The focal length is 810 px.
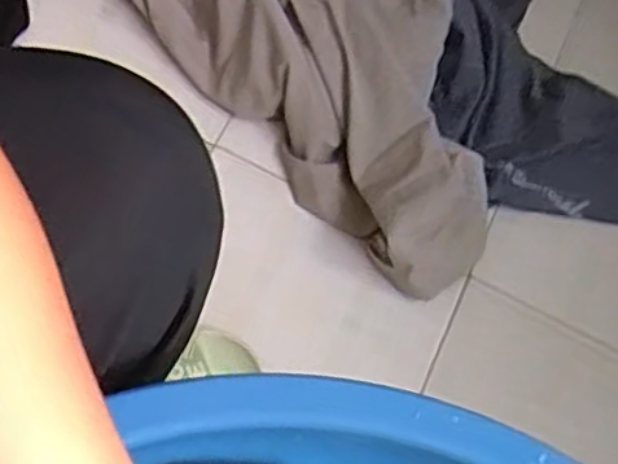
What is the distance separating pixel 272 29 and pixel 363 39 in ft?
0.342

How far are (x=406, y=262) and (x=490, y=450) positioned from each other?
1.489ft

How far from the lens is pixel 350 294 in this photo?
2.827 ft

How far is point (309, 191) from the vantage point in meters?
0.871

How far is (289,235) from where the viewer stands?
2.878ft

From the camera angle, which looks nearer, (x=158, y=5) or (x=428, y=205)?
(x=428, y=205)

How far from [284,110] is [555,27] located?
579mm

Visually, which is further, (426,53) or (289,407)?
(426,53)

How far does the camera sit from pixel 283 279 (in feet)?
2.882

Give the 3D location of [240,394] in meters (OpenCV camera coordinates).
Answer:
(-0.030, 0.070, 0.347)

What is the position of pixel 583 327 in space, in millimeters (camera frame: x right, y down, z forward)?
(280, 99, 897)

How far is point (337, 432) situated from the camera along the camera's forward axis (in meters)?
0.357

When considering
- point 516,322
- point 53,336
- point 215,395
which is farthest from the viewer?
point 516,322

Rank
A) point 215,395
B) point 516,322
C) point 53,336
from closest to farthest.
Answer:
point 53,336 < point 215,395 < point 516,322

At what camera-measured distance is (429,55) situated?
88.0cm

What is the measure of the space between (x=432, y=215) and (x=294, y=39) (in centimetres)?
22.9

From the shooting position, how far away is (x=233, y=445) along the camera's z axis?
0.353 meters

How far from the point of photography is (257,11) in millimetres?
868

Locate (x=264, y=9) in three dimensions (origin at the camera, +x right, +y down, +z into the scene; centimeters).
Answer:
(-4.8, -23.5, 86.2)

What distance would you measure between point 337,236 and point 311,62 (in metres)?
0.188

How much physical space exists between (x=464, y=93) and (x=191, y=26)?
0.315m

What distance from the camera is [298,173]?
2.866ft

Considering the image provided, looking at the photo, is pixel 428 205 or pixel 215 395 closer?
pixel 215 395
